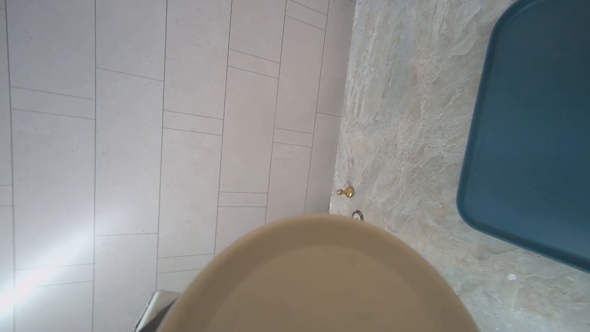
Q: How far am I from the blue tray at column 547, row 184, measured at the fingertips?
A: Measured at the fingertips, my distance to the blue tray at column 547, row 184 is 304 mm.
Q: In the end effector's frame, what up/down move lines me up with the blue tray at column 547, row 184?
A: The TCP, moving up or down in the tool frame to center on the blue tray at column 547, row 184, needs to go 33 mm down.
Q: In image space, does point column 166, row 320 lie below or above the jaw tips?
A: In the photo, point column 166, row 320 is below the jaw tips.
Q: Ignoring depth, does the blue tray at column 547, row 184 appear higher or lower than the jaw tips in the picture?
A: The blue tray at column 547, row 184 is higher in the picture.
